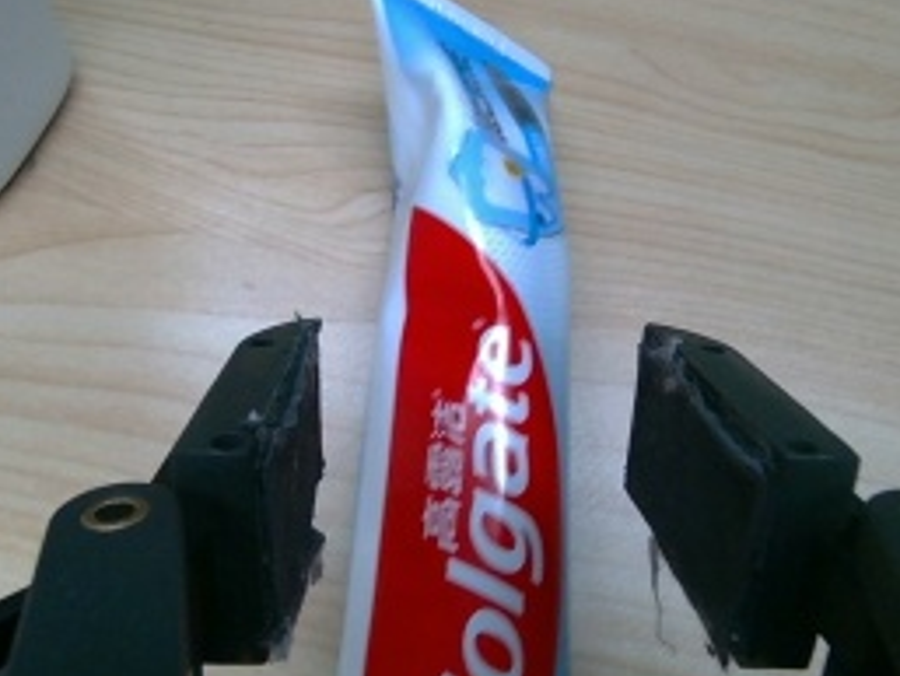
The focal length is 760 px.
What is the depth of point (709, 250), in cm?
18.6
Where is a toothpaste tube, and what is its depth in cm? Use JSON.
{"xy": [471, 464], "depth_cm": 12.2}
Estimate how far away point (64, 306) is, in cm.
18.0
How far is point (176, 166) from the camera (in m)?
0.199
